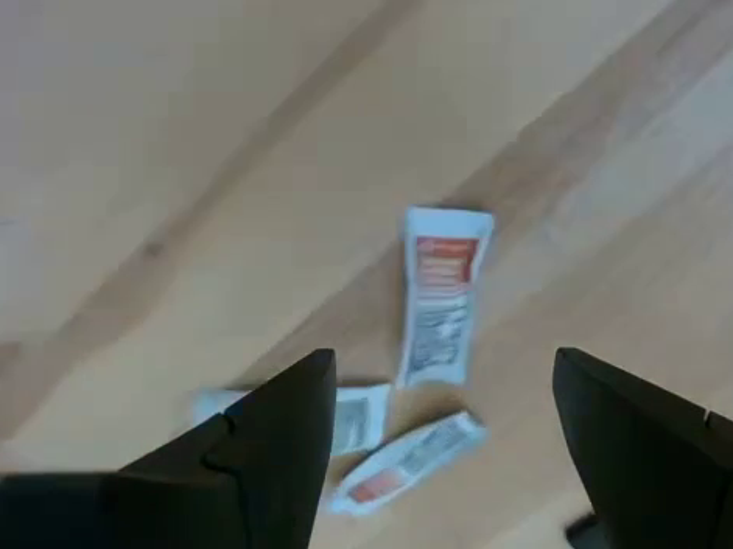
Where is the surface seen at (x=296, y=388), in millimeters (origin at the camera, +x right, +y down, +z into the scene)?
(-11, 19, 84)

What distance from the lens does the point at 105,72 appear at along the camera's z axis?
11.2cm

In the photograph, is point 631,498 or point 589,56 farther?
point 589,56

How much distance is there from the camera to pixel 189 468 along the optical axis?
0.197 ft

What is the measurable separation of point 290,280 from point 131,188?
0.04 metres

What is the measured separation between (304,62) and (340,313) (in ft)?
0.22

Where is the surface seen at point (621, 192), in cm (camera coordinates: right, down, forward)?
(7.2, -2.3, 13.8)

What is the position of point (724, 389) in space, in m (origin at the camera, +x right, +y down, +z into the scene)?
(0.137, 0.044, 0.183)

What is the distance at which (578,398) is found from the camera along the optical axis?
91mm

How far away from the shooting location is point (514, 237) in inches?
5.56

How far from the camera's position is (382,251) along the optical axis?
139mm

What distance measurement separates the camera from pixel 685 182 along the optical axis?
0.456 feet

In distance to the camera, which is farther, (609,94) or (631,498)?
(609,94)

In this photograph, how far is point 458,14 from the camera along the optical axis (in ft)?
0.37

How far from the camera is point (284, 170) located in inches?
4.95

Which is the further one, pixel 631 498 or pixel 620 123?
pixel 620 123

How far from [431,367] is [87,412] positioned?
4.09 inches

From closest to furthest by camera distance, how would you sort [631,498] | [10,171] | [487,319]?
[631,498], [10,171], [487,319]

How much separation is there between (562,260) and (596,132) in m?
0.04

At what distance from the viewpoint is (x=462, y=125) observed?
125mm

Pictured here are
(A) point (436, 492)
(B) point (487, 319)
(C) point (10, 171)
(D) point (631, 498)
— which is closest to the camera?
(D) point (631, 498)

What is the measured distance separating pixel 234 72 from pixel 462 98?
54mm

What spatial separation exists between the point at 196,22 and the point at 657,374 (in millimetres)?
179
